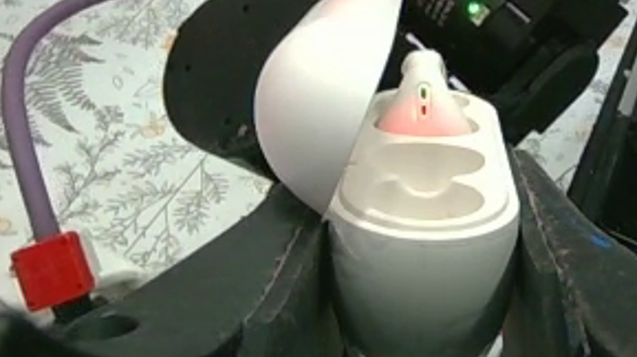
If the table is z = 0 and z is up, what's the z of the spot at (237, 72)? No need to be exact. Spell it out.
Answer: eight inches
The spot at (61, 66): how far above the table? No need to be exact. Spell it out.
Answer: zero inches
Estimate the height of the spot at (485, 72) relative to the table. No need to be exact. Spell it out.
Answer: eight inches
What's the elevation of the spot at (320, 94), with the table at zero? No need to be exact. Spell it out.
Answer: twelve inches
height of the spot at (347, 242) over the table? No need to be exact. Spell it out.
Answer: twelve inches
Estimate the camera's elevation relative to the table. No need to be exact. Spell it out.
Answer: fifteen inches
